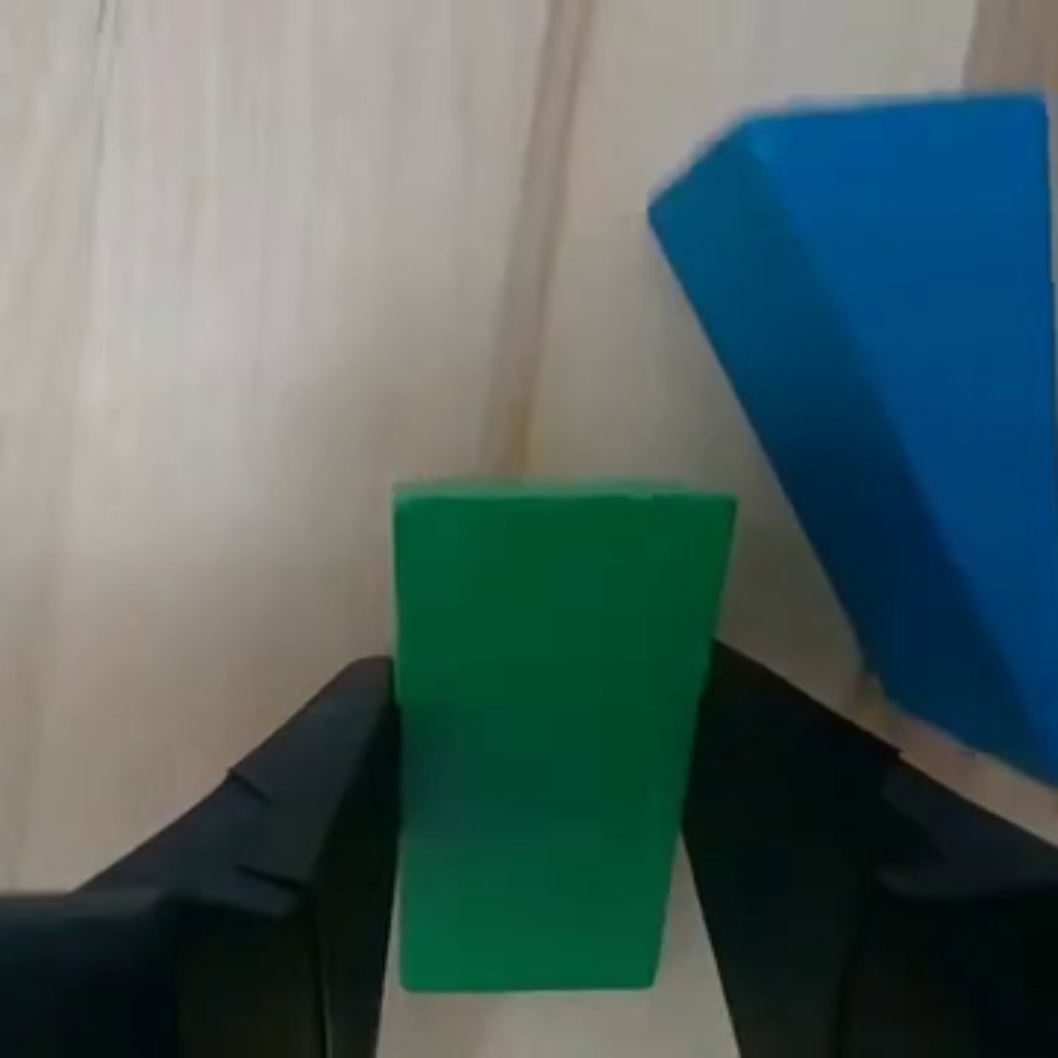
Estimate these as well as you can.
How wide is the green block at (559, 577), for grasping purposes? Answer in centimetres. around 2.7 centimetres
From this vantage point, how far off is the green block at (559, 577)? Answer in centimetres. around 8.1 centimetres
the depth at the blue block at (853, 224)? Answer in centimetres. around 7.1 centimetres
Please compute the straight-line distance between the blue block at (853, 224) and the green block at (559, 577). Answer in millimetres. around 35 millimetres
